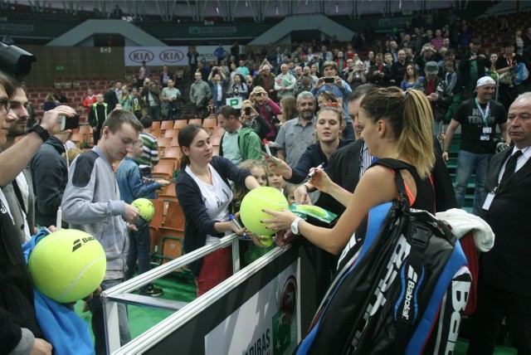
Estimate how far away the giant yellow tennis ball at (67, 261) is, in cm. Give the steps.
Edge pixels: (27, 264), (106, 264)
True span ≈ 23.8 cm
Span in pixels = 106 - 27 = 79 px
Focal length ≈ 420 px
Distance from the camera = focal length · true span / span in pixels = 420 · 23.8 / 79 = 126.5 cm
